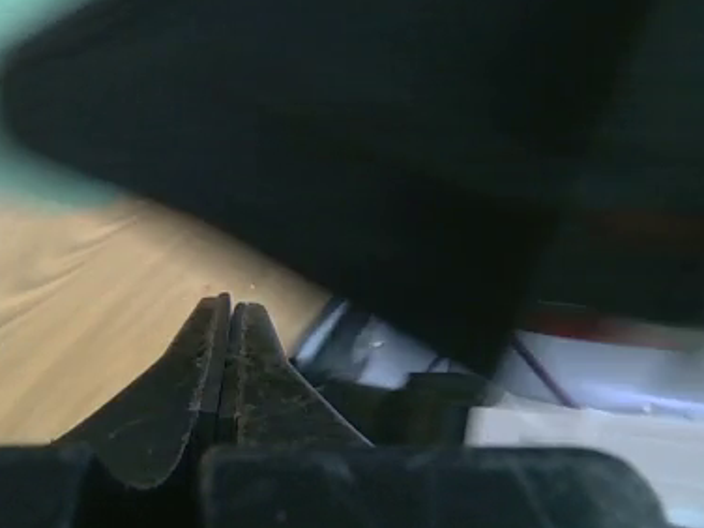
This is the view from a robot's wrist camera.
Q1. Estimate the distance from the camera to the spot at pixel [465, 90]. Round it.
A1. ~7 cm

Q2. Verify: the spot at pixel [628, 221] has smaller depth from the camera than the spot at pixel [701, 513].
A2. yes

Q3. Determine whether the spot at pixel [274, 341] or the spot at pixel [461, 216] is closer to the camera.
A3. the spot at pixel [461, 216]

Q4. Would you say the spot at pixel [128, 506] sits under 10 cm away from the camera?
A4. yes

Q5. Checking: how far is the spot at pixel [504, 128] from my camera right now? Round it.
A5. ~7 cm

